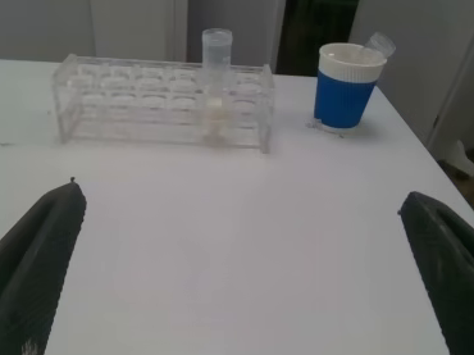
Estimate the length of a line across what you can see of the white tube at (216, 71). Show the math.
True span ~ 12.4 cm
Edges: (215, 145), (217, 28)
Apparent span = sqrt((217 - 215)**2 + (145 - 28)**2) = 117 px
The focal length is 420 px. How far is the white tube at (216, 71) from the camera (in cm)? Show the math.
Distance from the camera = focal length * true span / apparent span = 420 * 12.4 / 117 = 44.5 cm
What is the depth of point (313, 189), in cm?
42.6
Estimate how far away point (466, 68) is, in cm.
142.1
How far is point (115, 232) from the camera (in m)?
0.364
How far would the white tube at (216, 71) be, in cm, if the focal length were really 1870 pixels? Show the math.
Distance from the camera = focal length * true span / apparent span = 1870 * 12.4 / 117 = 198.2 cm
